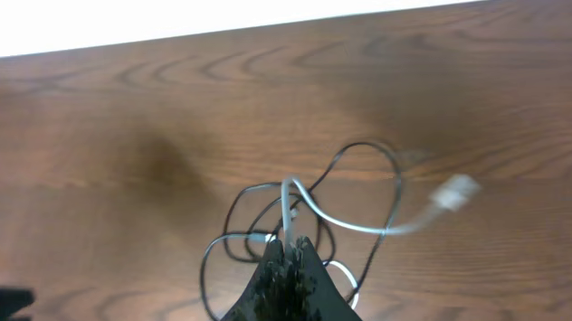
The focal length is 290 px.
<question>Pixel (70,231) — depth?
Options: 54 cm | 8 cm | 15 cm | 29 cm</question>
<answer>54 cm</answer>
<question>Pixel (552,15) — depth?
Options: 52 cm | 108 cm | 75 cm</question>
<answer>52 cm</answer>
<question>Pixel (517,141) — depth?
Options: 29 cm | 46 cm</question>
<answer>46 cm</answer>
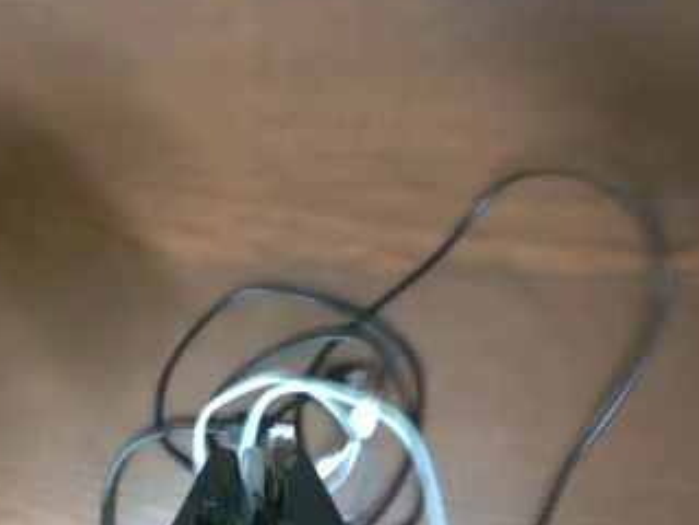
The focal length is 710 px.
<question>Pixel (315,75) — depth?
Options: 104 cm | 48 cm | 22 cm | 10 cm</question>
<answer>48 cm</answer>
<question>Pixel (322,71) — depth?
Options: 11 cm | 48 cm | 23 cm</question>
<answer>48 cm</answer>
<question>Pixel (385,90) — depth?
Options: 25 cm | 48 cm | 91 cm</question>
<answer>48 cm</answer>
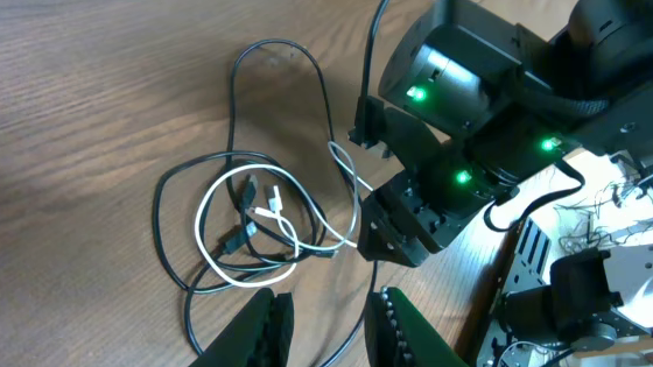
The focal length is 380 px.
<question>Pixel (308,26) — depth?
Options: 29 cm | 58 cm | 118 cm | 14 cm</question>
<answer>58 cm</answer>
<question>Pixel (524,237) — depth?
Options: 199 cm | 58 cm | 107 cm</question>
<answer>58 cm</answer>
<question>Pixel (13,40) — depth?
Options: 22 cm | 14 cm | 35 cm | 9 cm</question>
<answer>35 cm</answer>
